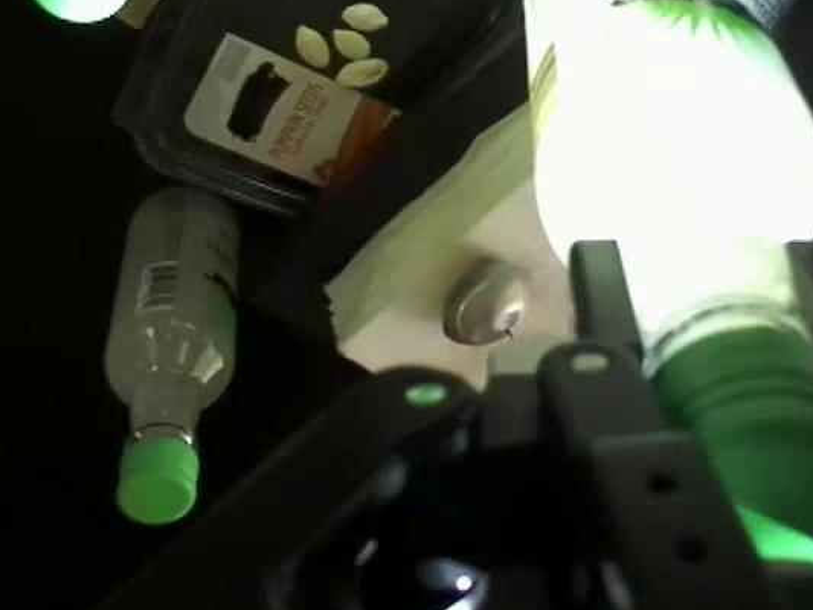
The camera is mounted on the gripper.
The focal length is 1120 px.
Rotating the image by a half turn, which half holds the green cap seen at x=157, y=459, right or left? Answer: right
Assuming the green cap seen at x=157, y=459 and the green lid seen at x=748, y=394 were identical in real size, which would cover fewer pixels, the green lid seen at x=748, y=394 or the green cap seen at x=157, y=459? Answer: the green cap
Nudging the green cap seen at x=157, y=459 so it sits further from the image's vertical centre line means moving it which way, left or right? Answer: left
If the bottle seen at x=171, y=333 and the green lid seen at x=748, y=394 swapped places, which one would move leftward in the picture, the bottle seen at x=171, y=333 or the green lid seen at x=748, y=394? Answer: the green lid
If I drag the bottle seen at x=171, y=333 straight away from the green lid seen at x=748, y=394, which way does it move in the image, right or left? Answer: left
